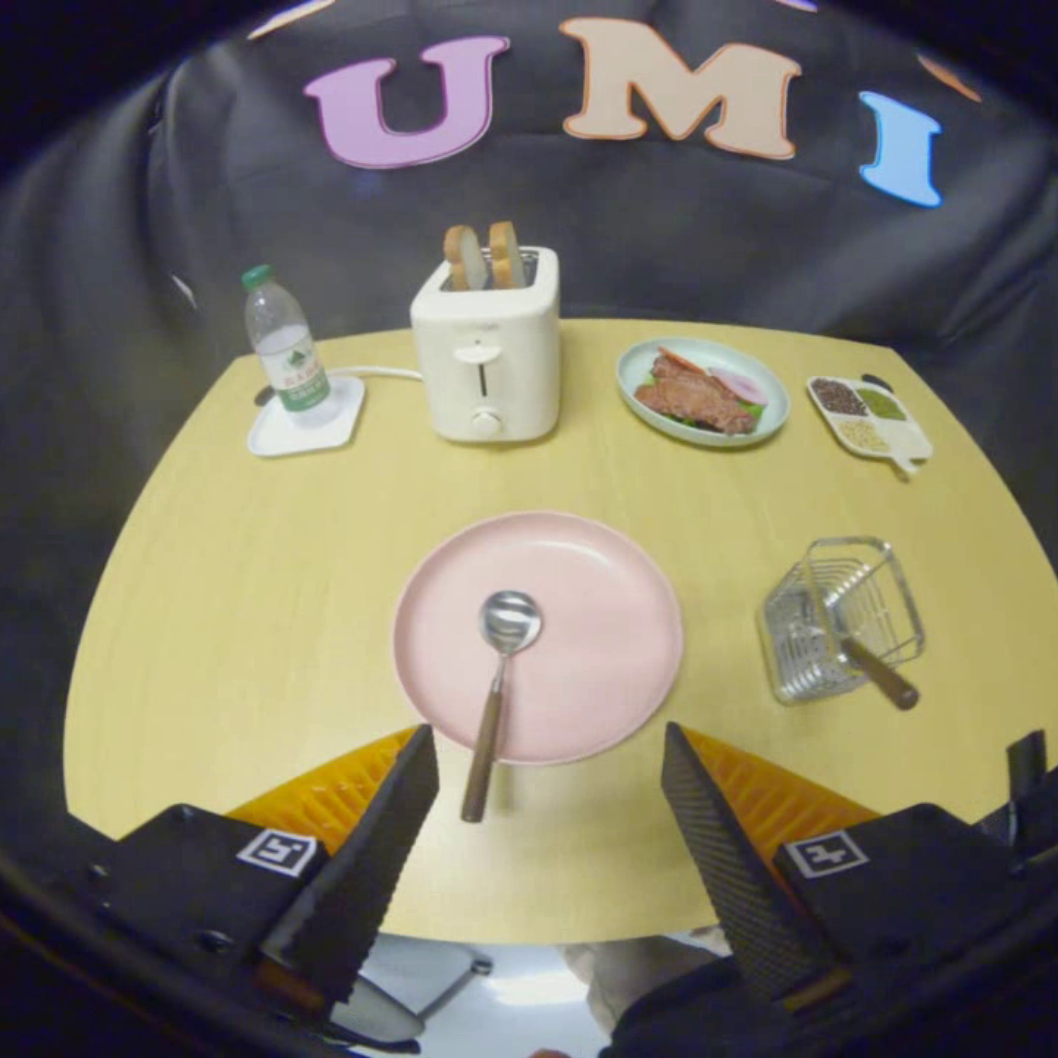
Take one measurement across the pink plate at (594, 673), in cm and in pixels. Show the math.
Actual size ≈ 21.5 cm
Opposite edges: (393, 637), (682, 637)
Apparent size = 682 - 393 = 289 px
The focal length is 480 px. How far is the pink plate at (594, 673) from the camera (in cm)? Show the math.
Distance = focal length * actual size / apparent size = 480 * 21.5 / 289 = 35.7 cm
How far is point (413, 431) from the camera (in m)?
0.492
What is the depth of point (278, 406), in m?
0.507
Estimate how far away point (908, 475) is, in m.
0.492
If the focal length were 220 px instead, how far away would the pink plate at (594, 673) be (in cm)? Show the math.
Distance = focal length * actual size / apparent size = 220 * 21.5 / 289 = 16.4 cm
